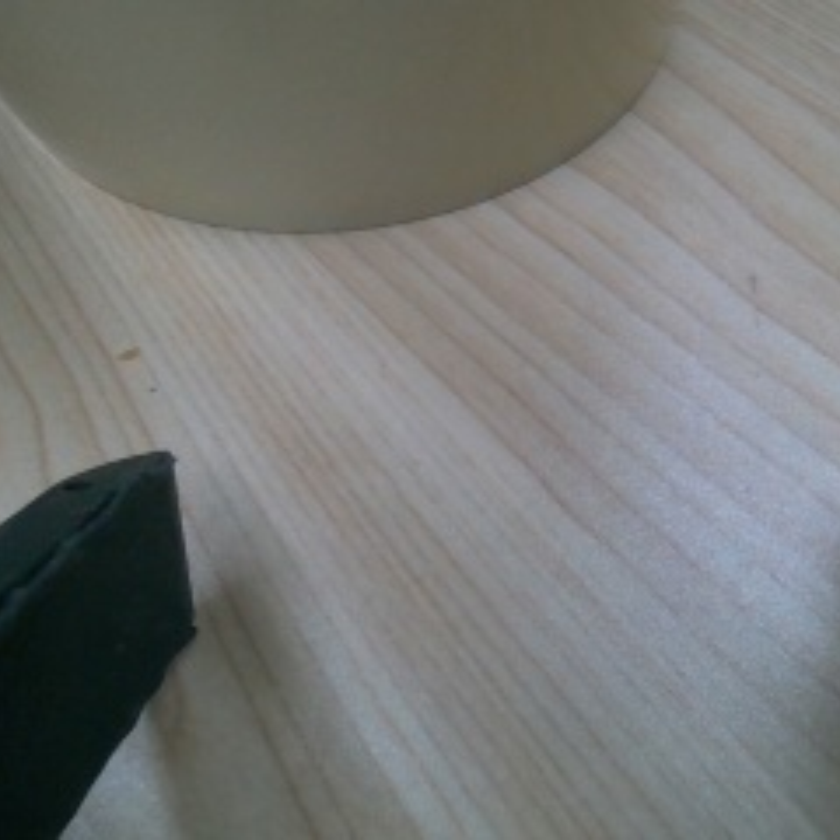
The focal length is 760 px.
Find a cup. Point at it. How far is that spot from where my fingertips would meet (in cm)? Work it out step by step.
Where the fingertips would meet: at (549, 463), depth: about 11.2 cm
Cup: at (264, 113), depth: about 10.0 cm
Forward = object depth - fingertip depth = 10.0 - 11.2 = -1.2 cm
Right of the fingertips: about -3.8 cm
Down from the fingertips: about -4.7 cm
Distance = sqrt(forward^2 + right^2 + down^2) = sqrt((-1.2)^2 + (-3.8)^2 + (-4.7)^2) = 6.2 cm
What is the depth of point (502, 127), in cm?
11.3
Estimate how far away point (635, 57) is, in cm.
12.5
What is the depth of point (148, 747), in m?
0.088
